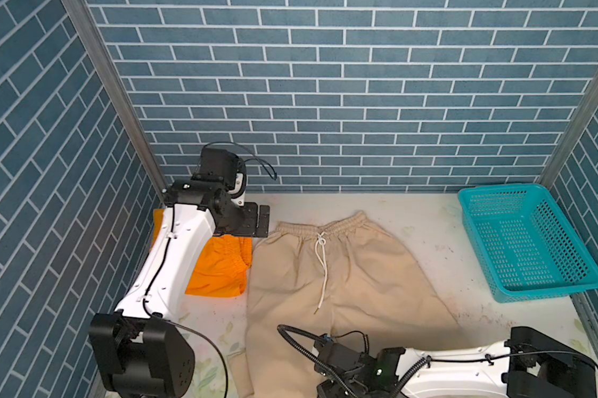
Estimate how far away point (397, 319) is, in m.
0.935
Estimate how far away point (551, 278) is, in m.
1.053
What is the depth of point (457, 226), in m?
1.169
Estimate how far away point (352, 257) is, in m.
1.053
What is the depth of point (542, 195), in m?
1.123
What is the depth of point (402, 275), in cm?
104.4
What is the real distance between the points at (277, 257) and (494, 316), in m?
0.579
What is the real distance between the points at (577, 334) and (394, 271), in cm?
46.6
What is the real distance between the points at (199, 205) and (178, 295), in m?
0.137
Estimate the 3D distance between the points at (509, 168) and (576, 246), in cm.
33.0
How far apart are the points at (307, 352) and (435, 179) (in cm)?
79.5
